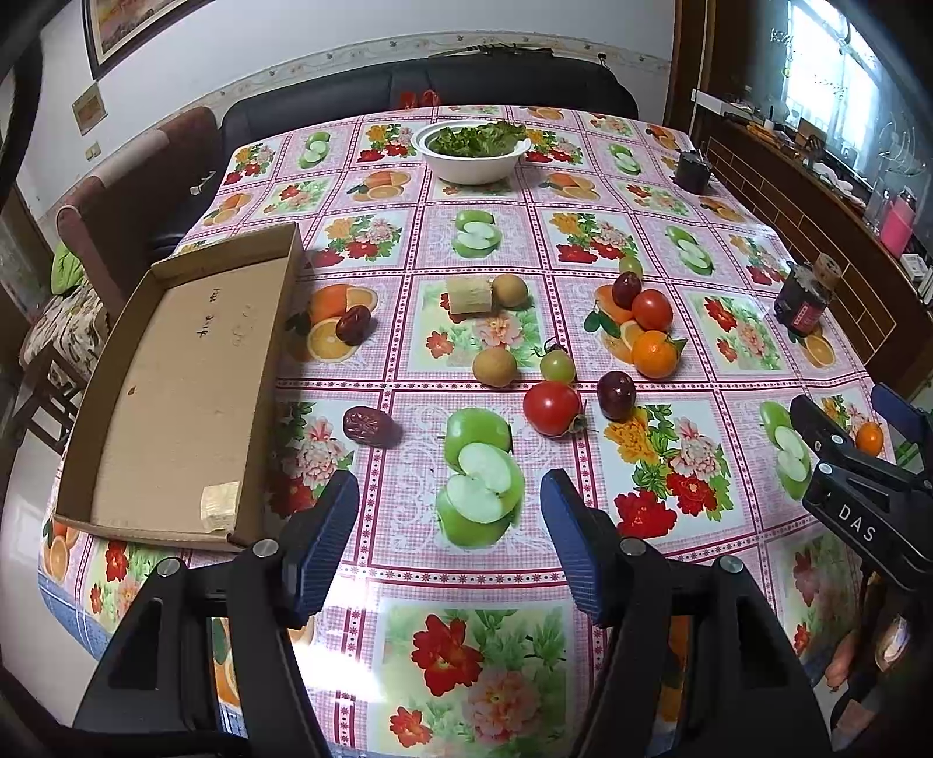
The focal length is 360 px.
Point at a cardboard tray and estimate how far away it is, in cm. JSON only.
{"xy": [167, 459], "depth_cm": 20.3}
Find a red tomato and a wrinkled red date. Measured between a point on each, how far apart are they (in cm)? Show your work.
Red tomato: at (552, 406), depth ≈ 19.5 cm
Wrinkled red date: at (367, 424), depth ≈ 20.4 cm
Difference across the image ≈ 10.5 cm
Depth difference = 20.4 - 19.5 = 0.9 cm
Straight-line distance = √(difference across the image² + depth difference²) = √(10.5² + 0.9²) = 10.5 cm
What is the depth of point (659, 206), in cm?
36.9
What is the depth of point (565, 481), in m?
0.104
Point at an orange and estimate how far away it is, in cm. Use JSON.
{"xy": [656, 356], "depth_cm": 21.4}
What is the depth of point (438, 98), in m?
1.038
